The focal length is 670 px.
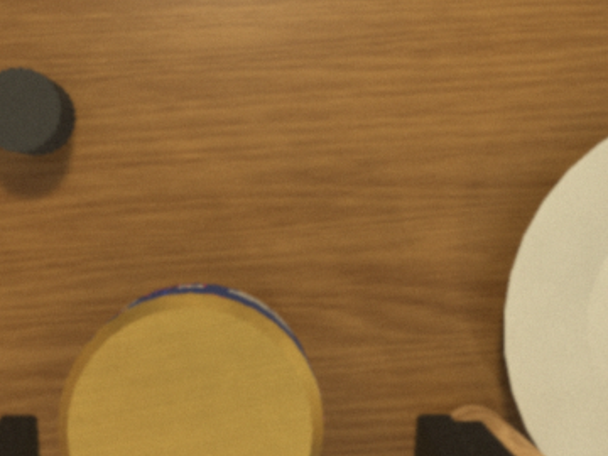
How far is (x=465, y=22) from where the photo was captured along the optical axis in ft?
0.812

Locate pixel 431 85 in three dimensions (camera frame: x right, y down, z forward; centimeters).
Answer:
(4.6, -5.2, 24.7)

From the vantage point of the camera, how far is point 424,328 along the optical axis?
251 mm

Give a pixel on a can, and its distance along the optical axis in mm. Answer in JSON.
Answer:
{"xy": [191, 421], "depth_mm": 210}

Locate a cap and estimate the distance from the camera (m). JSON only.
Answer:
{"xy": [26, 112], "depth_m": 0.216}

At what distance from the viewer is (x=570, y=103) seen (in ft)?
0.826

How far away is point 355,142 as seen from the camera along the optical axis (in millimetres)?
246

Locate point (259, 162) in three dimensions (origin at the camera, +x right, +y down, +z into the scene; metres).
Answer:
(-0.016, -0.024, 0.243)

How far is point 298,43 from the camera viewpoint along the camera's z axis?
0.796ft

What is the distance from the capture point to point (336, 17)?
24.3 cm

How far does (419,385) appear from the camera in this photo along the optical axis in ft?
0.826

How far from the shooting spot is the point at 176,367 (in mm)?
209
